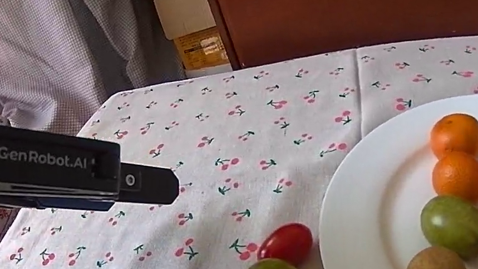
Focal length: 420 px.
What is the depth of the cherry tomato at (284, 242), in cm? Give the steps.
Actual size ≈ 2.3 cm
Edges: (266, 239), (311, 247)
Size in the image = √((311 - 266)² + (247 - 239)²) = 46 px
Distance from the camera = focal length · actual size / size in the image = 420 · 2.3 / 46 = 21.0 cm
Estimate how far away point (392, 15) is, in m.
0.362
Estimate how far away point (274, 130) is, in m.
0.312
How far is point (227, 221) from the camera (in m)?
0.253
